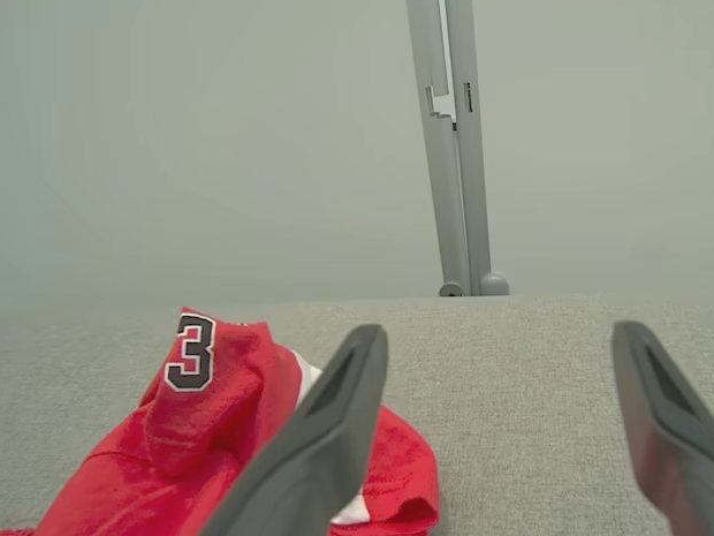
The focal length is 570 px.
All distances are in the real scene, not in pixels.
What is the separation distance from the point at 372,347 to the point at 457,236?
68.8cm

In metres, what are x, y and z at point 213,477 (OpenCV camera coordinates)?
(-0.059, 0.089, 0.252)

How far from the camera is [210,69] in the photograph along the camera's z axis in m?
0.78

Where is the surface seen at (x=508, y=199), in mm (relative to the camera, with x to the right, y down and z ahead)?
(201, -90, 737)

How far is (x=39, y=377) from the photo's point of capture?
475mm

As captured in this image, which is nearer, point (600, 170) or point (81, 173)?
point (600, 170)

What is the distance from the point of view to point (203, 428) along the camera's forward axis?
0.25 m

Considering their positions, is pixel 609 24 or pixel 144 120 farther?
pixel 144 120

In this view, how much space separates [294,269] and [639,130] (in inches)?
20.00

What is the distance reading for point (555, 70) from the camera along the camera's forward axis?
65.4 cm

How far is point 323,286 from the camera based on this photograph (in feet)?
2.81

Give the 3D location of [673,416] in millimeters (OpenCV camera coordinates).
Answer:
(46, 22, 76)

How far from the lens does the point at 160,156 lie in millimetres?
849

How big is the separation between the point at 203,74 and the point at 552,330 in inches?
22.73

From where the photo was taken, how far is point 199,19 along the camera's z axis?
29.59 inches

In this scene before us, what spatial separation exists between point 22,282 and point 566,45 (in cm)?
90.0

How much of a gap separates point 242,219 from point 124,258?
0.21 meters

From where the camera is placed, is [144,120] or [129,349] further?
[144,120]

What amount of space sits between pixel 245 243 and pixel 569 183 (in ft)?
1.52

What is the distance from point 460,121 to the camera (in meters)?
0.71

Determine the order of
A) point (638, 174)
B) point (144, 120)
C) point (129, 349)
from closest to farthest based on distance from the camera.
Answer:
1. point (129, 349)
2. point (638, 174)
3. point (144, 120)

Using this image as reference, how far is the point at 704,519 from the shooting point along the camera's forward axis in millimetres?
62

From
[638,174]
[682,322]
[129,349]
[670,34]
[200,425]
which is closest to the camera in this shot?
[200,425]
